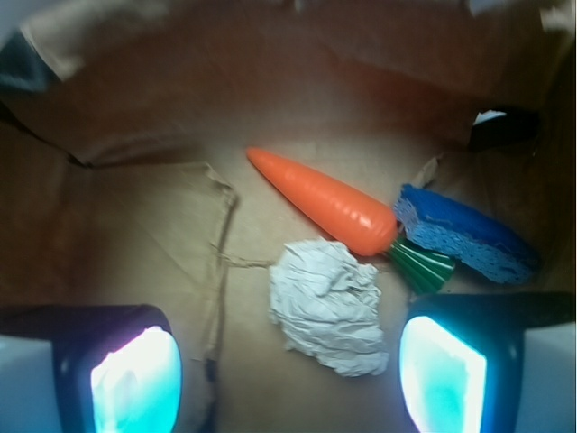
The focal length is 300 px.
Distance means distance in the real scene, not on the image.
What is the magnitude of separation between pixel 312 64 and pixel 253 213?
0.273 ft

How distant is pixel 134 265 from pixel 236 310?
0.210ft

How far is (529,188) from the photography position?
0.138m

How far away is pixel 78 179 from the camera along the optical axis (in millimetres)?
175

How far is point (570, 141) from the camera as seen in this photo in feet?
0.309

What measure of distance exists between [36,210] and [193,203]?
86 mm

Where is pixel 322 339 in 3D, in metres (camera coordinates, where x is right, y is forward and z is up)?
(0.020, 0.123, -0.049)

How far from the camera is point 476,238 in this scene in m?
0.129

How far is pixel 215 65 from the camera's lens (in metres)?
0.140

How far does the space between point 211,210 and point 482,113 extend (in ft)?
0.522

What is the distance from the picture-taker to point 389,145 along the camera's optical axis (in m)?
0.171

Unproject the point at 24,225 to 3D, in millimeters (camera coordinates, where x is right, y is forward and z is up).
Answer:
(-134, 151, -3)

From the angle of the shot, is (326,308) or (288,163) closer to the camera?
(326,308)

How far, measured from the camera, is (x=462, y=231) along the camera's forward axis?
12.8 cm

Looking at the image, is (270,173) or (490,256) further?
(270,173)

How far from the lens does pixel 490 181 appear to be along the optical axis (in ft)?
0.512

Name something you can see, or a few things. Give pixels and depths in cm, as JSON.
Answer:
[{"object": "white paper", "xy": [327, 305], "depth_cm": 11.8}, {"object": "carrot", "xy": [325, 201], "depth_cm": 15.2}]
